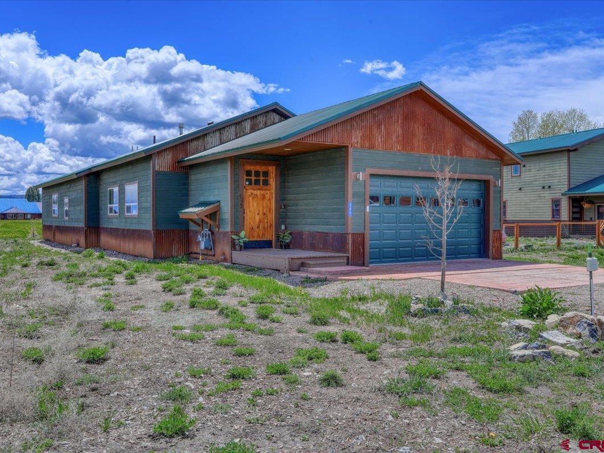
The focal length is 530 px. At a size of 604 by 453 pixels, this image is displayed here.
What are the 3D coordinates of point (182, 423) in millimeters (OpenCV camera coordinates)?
(-928, 1528, 4053)

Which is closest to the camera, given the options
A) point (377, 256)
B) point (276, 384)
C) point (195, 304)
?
point (276, 384)

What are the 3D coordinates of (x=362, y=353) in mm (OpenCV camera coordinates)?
(695, 1475, 6116)

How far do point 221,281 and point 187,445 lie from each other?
7173mm

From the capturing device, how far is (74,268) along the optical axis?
13993 millimetres

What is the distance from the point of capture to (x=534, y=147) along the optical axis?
30.5 m

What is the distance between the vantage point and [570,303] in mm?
8557

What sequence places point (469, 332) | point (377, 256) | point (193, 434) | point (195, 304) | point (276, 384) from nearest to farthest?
point (193, 434), point (276, 384), point (469, 332), point (195, 304), point (377, 256)

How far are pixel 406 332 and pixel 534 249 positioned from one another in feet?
49.8

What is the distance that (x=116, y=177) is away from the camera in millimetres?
20285

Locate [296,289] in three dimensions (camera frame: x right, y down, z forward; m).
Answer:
(-0.10, 1.23, 10.34)

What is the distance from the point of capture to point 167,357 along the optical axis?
5.85m

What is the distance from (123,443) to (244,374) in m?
1.58

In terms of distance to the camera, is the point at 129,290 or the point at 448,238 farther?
the point at 448,238

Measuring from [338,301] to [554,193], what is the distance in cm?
2458

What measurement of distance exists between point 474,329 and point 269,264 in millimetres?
7046

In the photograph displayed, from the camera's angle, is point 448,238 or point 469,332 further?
point 448,238

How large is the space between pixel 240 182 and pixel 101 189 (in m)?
10.1

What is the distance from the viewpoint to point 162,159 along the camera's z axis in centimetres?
1699

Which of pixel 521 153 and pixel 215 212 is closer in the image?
pixel 215 212

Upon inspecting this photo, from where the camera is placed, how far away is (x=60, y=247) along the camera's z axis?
24448mm

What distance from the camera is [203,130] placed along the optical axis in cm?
1783

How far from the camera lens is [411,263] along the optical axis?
14.5 metres
